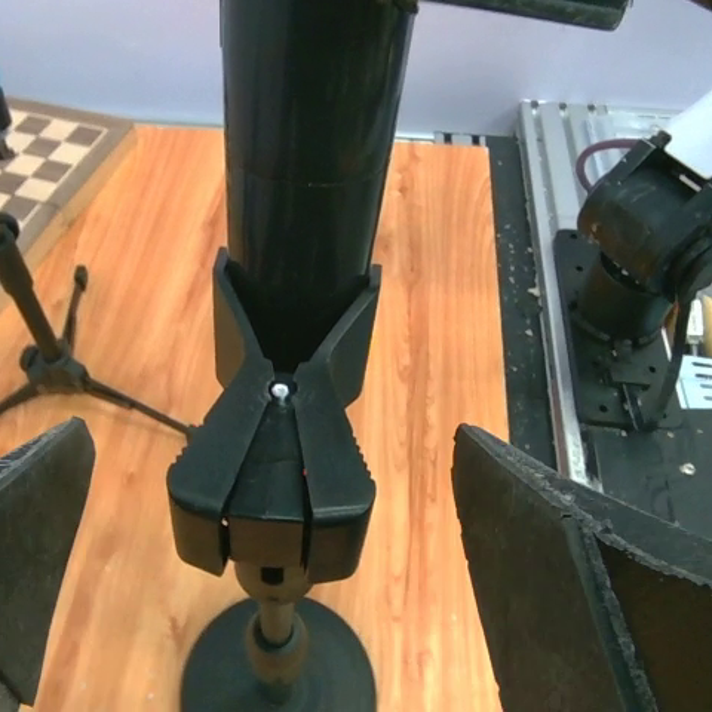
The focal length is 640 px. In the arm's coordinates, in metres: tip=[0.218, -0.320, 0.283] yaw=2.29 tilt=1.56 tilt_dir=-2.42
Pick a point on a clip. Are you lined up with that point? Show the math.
Clip: at (273, 475)
Spot straight below the gripper: (269, 437)
Offset right in the image: about 0.003 m
Offset up in the image: about -0.021 m
Image right, in the arm's axes = (cos(yaw), sin(yaw)) = (cos(2.29), sin(2.29)) = (-0.659, 0.752)
Image up, in the arm's axes = (-sin(yaw), cos(yaw)) = (-0.752, -0.659)
Move = offset right * image right + offset up * image up = 0.003 * (-0.659, 0.752) + (-0.021) * (-0.752, -0.659) = (0.014, 0.016) m
Target = tip + move = (0.218, -0.320) + (0.014, 0.016) = (0.232, -0.304) m
Length of the move = sqrt(0.014^2 + 0.016^2) = 0.021 m
Lined up (within 0.02 m)? 0.021 >= 0.02, so no
